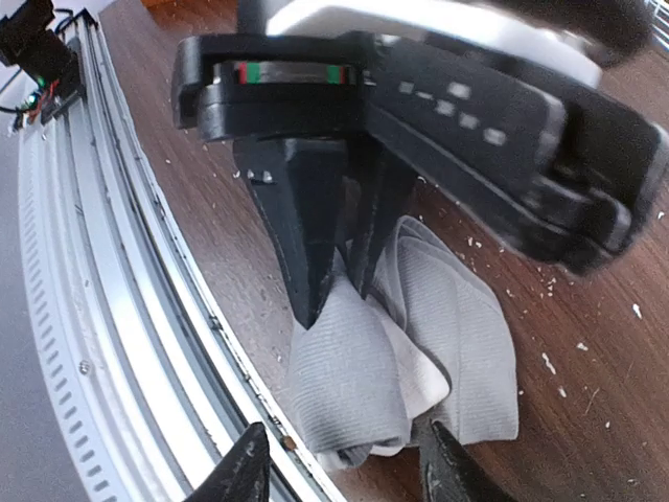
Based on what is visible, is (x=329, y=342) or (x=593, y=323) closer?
(x=329, y=342)

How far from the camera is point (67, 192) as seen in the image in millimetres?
249

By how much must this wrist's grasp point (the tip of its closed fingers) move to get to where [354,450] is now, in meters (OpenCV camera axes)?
(0.004, 0.013, 0.015)

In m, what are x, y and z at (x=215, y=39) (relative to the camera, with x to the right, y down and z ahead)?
(-0.031, -0.052, 0.074)

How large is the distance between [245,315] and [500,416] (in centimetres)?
13.8

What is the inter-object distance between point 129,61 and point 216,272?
0.968 feet

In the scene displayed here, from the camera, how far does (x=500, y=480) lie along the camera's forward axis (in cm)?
13.4

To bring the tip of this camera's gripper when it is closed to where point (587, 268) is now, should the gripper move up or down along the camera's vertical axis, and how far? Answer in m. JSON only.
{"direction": "up", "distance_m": 0.052}

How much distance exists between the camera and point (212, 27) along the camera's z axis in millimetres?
293

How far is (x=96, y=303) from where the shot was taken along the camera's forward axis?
203 mm

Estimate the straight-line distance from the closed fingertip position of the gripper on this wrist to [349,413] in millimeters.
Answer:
19

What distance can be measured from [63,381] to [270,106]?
0.241 meters

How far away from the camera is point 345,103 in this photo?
3.71 inches

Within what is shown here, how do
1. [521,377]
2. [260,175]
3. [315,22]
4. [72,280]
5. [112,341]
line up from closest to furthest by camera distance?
1. [315,22]
2. [260,175]
3. [521,377]
4. [112,341]
5. [72,280]

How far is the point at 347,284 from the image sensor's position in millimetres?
135

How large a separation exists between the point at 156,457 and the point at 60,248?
18.2 centimetres

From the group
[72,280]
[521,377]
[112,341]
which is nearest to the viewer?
[521,377]

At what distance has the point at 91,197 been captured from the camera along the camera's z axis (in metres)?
0.241

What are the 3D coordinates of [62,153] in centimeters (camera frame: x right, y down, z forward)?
(-27.8, -9.5, 27.2)

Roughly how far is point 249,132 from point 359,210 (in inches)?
2.05

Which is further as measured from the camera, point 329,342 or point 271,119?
point 329,342

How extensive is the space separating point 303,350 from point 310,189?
0.063 meters

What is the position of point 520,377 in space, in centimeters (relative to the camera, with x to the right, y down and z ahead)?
(8.8, 6.3, 15.0)

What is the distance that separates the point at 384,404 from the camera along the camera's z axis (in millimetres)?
113

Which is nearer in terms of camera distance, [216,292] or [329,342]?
[329,342]

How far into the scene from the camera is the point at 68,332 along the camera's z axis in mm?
197

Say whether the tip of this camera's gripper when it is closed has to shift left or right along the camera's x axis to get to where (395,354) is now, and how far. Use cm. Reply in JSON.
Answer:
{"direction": "right", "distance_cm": 2.2}
